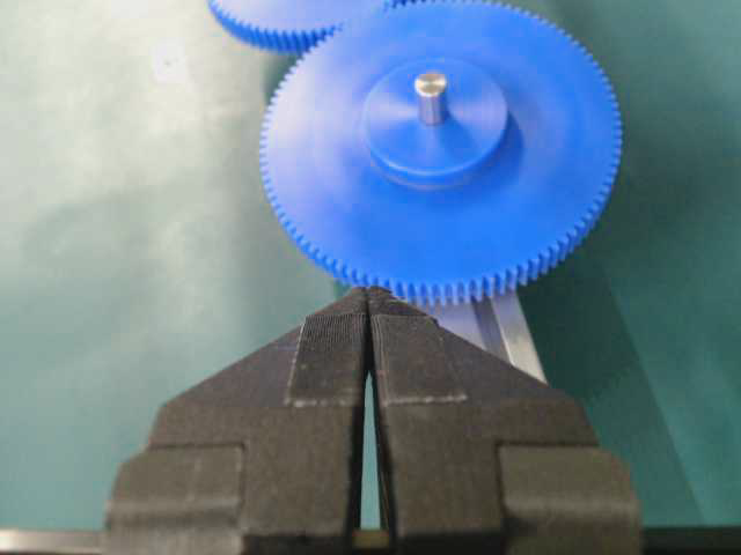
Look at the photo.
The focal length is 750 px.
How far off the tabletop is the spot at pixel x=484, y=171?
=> Approx. 5.2 cm.
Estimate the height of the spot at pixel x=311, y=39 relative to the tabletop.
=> Approx. 3.3 cm.
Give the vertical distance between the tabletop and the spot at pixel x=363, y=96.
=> Approx. 5.4 cm.
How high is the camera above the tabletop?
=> Approx. 30.3 cm.
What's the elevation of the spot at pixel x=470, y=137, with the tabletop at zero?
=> Approx. 6.1 cm.
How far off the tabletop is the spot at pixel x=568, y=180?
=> Approx. 5.2 cm.
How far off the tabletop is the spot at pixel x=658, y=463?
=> Approx. 0.0 cm.
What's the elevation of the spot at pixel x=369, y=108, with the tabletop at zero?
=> Approx. 6.2 cm.
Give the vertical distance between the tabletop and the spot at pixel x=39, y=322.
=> Approx. 0.0 cm.
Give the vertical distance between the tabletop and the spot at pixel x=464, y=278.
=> Approx. 5.0 cm.
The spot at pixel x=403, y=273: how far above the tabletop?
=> Approx. 5.0 cm.
